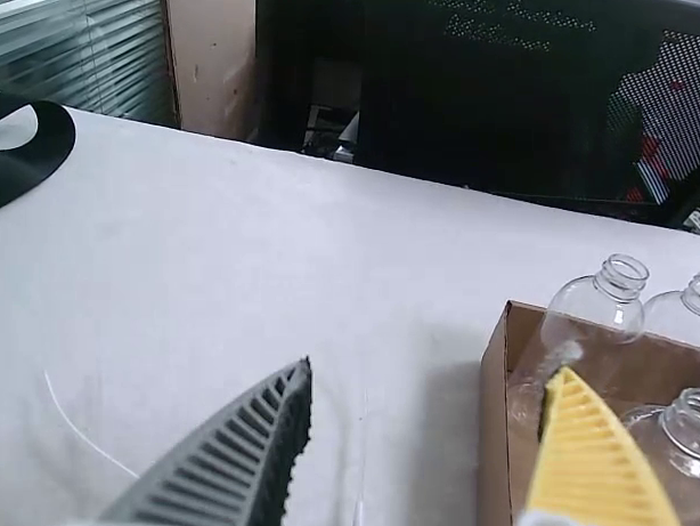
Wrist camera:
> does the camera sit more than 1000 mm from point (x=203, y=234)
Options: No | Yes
No
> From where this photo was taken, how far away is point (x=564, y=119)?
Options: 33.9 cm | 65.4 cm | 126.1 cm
65.4 cm
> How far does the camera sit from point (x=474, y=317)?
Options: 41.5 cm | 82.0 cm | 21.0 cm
41.5 cm
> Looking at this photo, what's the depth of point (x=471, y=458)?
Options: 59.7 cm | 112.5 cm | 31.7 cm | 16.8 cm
31.7 cm
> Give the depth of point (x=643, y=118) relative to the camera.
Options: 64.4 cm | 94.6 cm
64.4 cm
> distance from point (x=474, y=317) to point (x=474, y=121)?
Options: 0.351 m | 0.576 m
0.351 m
